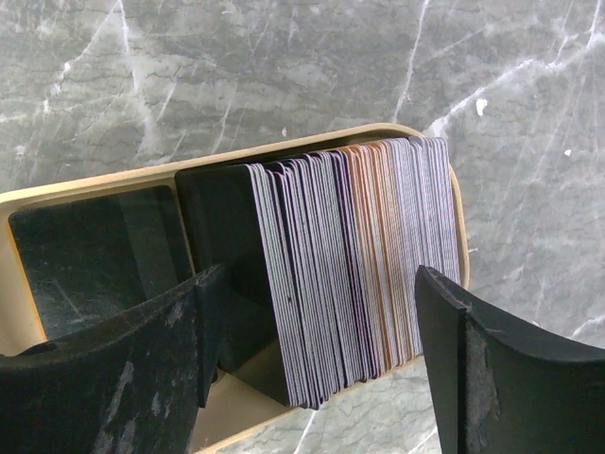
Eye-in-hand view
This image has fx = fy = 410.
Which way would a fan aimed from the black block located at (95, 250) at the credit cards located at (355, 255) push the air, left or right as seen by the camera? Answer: right
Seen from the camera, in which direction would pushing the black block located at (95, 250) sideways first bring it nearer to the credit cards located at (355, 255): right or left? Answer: right
